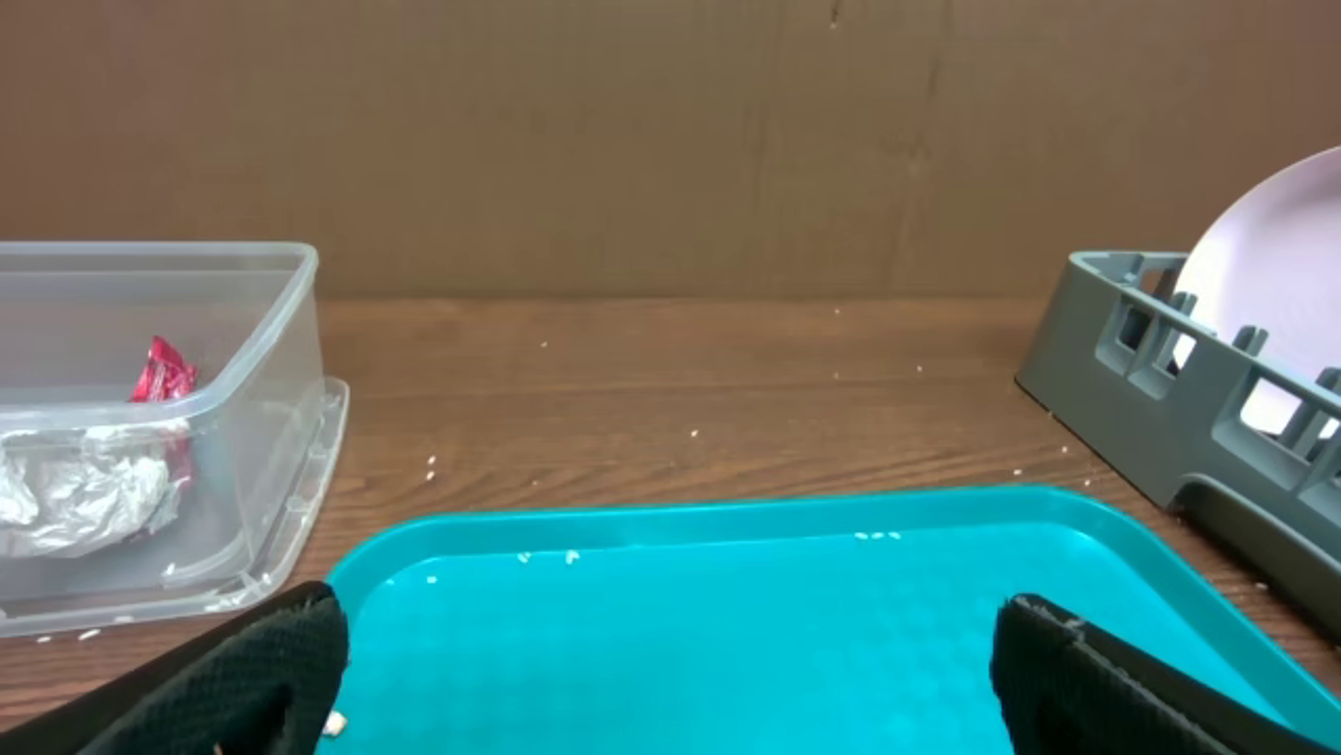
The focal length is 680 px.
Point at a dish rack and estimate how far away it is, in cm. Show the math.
Pixel: (1245, 481)
Endpoints: (1161, 504), (1267, 364)
Size in pixels = √((1267 − 1161)² + (504 − 364)²) = 176 px
True size ≈ 9.9 cm
Depth = focal length × true size ÷ size in pixels = 680 × 9.9 ÷ 176 = 38.2 cm
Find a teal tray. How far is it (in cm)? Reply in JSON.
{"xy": [723, 628], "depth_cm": 30.4}
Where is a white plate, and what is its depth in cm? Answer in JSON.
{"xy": [1260, 273], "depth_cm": 46.1}
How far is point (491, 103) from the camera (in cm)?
53.1
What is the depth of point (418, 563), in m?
0.32
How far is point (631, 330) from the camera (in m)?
0.57
